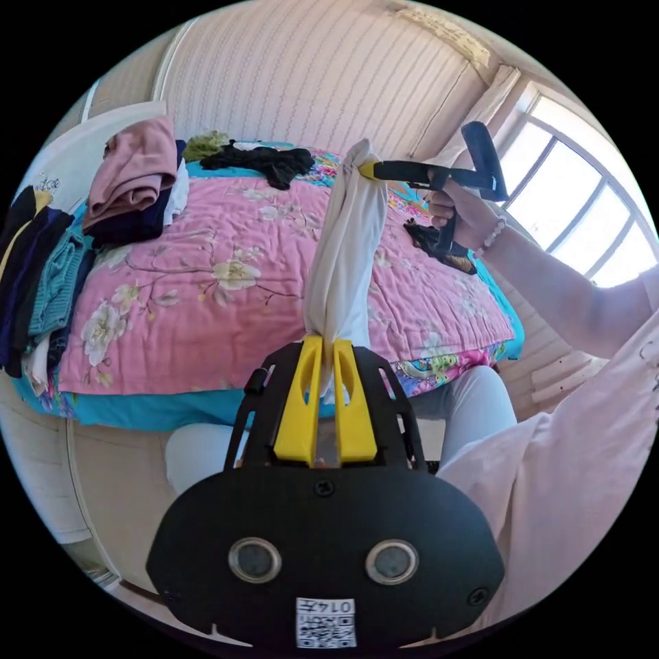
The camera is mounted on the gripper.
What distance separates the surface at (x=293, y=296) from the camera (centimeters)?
Approximately 40.6 centimeters
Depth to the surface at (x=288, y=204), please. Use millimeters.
Approximately 609 millimeters
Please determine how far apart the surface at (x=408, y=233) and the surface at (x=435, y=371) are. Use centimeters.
Approximately 67.1 centimeters
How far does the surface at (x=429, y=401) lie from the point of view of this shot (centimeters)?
Approximately 59.3 centimeters
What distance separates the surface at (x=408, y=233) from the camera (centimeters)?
Approximately 81.2 centimeters
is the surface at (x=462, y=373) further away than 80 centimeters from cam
No
